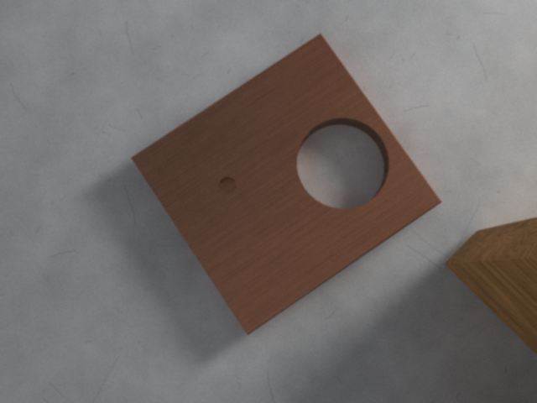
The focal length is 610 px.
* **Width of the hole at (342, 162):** 4.2cm
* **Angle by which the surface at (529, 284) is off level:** 90 degrees
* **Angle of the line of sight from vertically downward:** 7 degrees
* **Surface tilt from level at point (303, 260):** 0 degrees
